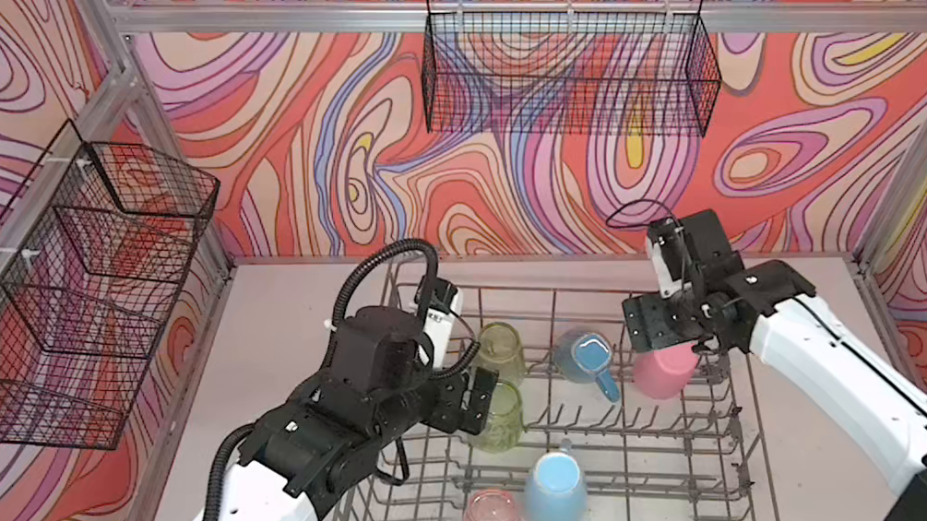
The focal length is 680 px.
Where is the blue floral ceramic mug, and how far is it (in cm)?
(580, 356), 89.8 cm
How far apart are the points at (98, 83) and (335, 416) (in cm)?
68.5
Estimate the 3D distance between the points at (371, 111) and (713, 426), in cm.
70.3
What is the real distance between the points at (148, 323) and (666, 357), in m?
0.628
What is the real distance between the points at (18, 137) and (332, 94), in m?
0.415
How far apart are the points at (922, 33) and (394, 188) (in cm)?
84.5
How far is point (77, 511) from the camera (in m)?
0.865
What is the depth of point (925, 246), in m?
1.130
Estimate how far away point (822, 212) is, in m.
1.232
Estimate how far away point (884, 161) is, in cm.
114.2
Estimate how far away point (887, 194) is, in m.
1.197
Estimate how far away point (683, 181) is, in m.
1.172
